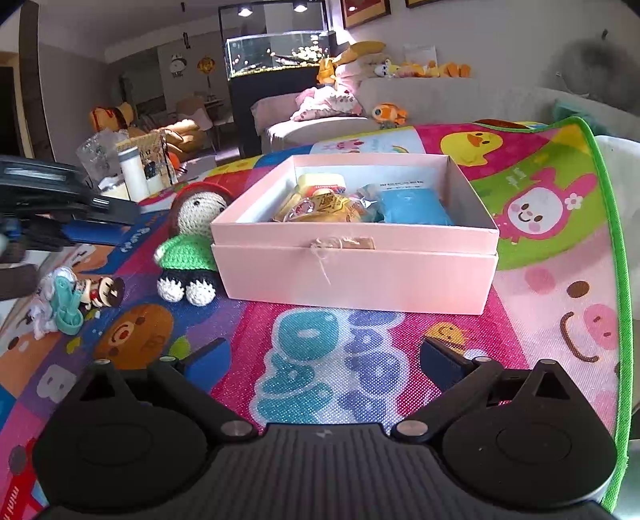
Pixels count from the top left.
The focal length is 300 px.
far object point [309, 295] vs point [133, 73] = Point [133, 73]
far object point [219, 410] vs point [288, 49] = Point [288, 49]
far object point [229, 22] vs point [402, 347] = Point [229, 22]
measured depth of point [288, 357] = 185 millimetres
